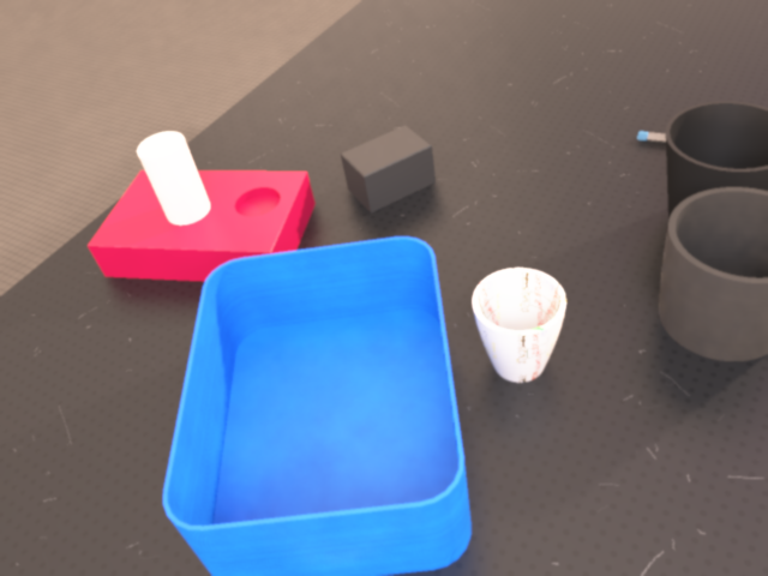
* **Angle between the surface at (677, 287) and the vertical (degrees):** 3°
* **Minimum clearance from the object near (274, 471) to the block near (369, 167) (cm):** 12.7 cm
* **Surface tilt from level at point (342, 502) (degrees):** 0°
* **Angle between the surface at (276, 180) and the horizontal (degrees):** 0°
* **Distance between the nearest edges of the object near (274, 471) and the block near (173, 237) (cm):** 4.8 cm
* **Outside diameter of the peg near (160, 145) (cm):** 3.9 cm
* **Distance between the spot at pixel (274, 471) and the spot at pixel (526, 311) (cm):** 20.6 cm
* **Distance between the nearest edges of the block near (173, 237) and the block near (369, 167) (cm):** 3.5 cm
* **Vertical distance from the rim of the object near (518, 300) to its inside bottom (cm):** 5.7 cm
